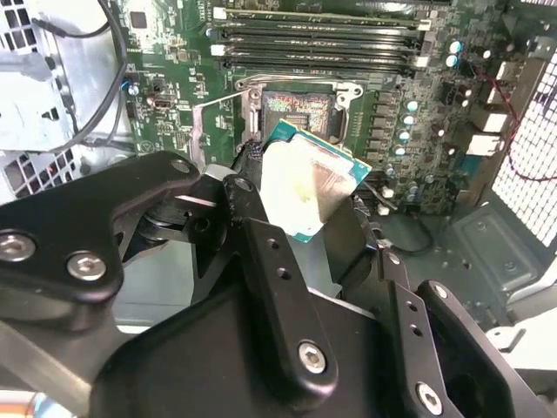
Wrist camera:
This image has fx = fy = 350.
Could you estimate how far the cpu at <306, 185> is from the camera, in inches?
5.7 in
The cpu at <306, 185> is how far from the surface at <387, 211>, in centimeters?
20.0 cm
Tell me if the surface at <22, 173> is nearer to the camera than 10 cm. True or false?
False
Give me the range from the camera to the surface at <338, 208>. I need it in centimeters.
15.3 cm
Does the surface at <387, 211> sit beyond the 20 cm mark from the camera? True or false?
True
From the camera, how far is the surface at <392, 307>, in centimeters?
8.9 cm
